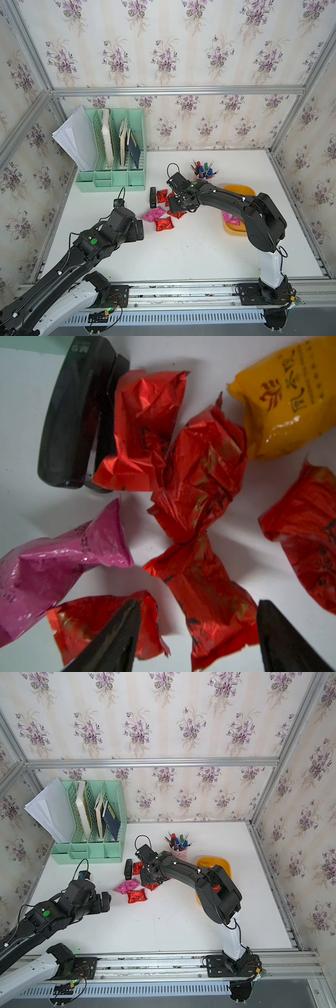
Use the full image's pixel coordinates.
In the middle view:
How far is the fingertip position from the red bag at column 212, row 592?
=> 1 inch
